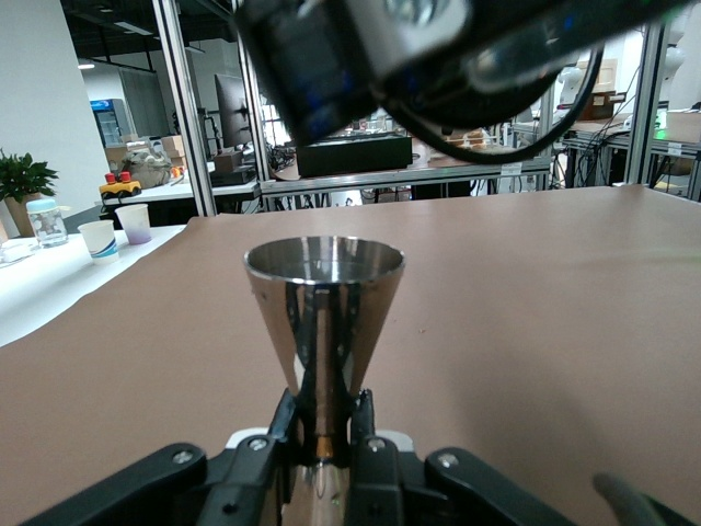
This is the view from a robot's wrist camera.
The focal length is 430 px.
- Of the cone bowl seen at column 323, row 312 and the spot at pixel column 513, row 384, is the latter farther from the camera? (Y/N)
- Y
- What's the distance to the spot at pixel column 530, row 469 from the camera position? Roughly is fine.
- around 30 centimetres
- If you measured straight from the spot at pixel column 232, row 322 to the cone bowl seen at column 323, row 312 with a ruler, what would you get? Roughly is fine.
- around 49 centimetres
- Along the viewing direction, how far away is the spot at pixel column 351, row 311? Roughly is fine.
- around 10 centimetres
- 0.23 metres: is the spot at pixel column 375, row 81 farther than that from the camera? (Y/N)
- N
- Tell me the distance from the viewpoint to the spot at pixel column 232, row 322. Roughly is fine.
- around 57 centimetres
